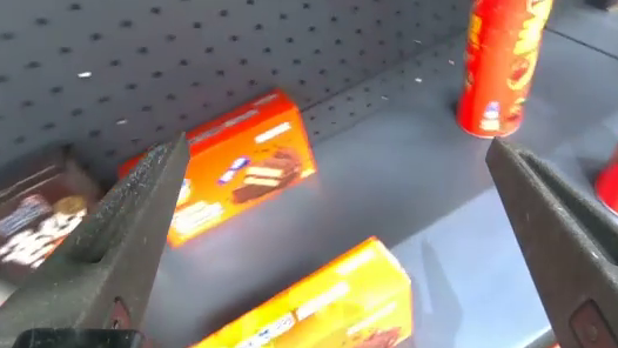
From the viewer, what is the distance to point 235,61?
358mm

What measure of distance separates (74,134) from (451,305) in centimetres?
35.0

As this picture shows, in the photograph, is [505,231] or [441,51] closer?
[505,231]

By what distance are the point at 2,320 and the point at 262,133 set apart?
1.022 ft

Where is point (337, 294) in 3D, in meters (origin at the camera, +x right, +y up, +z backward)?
(0.018, -0.073, -0.235)

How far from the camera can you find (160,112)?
35.6cm

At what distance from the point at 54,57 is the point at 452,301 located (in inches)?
14.42

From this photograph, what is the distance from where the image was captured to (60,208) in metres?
0.312

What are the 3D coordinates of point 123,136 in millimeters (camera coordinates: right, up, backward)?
(-170, 34, -354)

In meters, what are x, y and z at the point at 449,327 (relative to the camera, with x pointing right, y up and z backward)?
(0.112, -0.122, -0.308)

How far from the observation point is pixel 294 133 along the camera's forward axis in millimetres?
386

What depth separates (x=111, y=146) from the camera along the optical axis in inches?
13.95

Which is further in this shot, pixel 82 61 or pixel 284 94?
pixel 284 94

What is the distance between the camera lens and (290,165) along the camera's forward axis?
0.414m

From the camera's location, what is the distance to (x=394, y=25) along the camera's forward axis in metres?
0.412

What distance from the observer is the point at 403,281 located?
0.236 metres

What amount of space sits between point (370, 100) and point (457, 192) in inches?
5.93

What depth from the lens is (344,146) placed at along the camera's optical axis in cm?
45.7

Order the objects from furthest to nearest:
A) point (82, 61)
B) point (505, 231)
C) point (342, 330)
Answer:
point (505, 231), point (82, 61), point (342, 330)

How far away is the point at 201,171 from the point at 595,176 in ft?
1.239

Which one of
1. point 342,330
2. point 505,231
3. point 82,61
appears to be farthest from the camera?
point 505,231

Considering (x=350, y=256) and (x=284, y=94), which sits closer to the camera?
(x=350, y=256)

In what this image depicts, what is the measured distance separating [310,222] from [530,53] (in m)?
0.257
